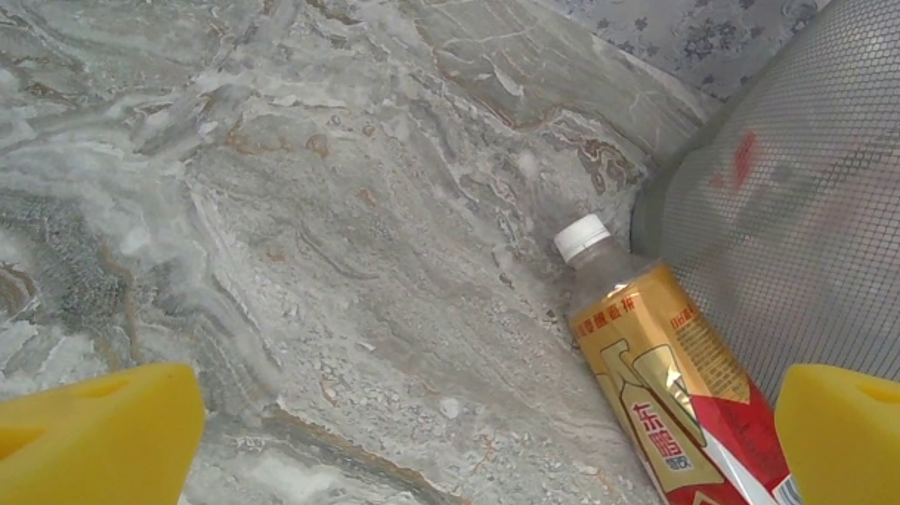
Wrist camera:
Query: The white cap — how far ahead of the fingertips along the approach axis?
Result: 220 mm.
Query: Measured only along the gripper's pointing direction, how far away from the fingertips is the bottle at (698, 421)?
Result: 137 mm.
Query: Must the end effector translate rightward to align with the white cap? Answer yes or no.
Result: Yes.
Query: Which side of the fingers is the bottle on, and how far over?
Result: 105 mm to the right.
